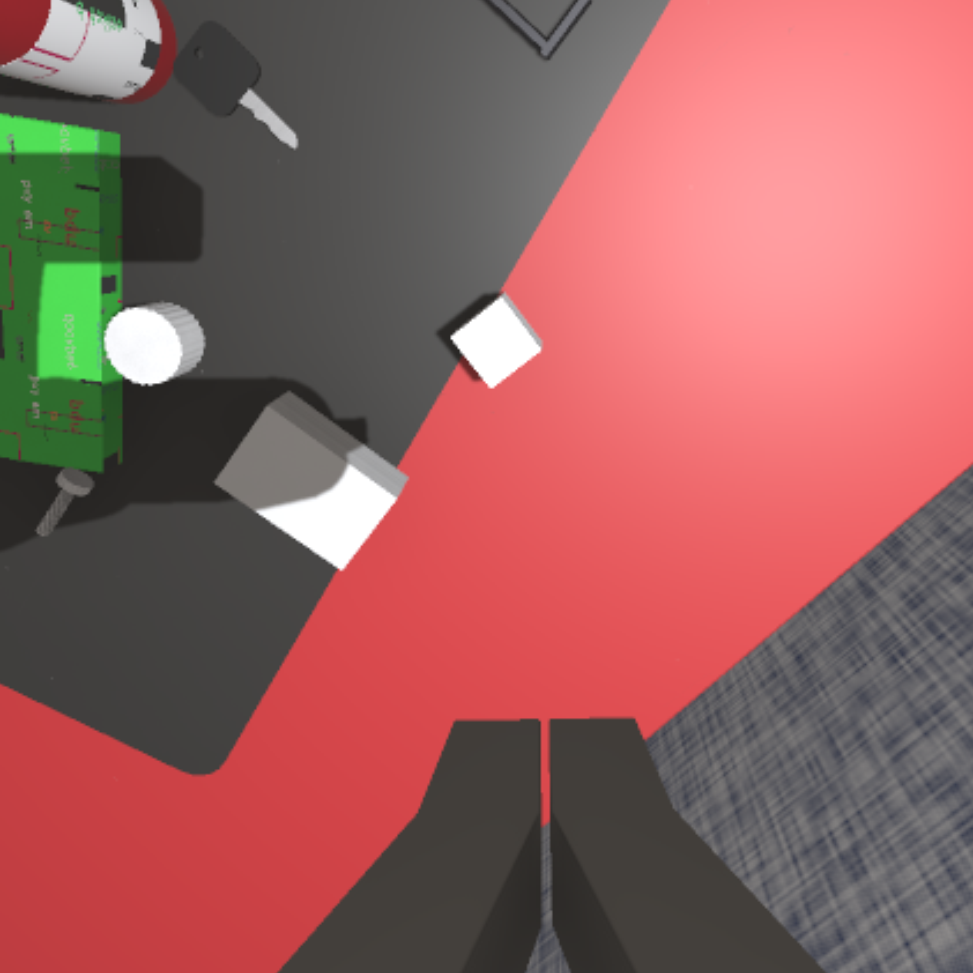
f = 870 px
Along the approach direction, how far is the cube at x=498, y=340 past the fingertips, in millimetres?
In the pointing direction, the distance still to close between the jaws and the cube at x=498, y=340 is 275 millimetres.

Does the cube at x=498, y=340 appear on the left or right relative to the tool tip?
With the gripper as reference, the cube at x=498, y=340 sits to the left.

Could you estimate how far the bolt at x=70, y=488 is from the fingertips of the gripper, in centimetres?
The bolt at x=70, y=488 sits 36.2 centimetres from the gripper's fingertips.

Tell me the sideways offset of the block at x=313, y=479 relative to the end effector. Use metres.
Seen from the wrist camera, the block at x=313, y=479 is offset from the fingertips by 0.097 metres to the left.

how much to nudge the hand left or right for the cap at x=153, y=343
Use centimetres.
With respect to the gripper tips, the lateral displacement of the cap at x=153, y=343 is 15.9 centimetres to the left.

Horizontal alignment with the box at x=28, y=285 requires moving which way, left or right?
Compared with the jaws, the box at x=28, y=285 is off to the left.

